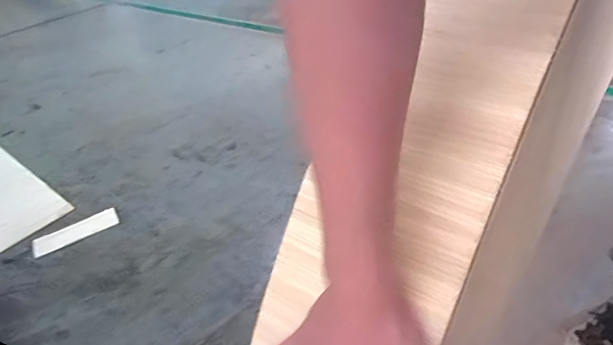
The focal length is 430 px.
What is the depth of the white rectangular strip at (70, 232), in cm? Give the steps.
Endpoints: (32, 250), (117, 215)
True size ≈ 18.6 cm
Apparent size = √((117 − 32)² + (250 − 215)²) = 92 px
Distance = focal length × true size / apparent size = 430 × 18.6 / 92 = 86.9 cm
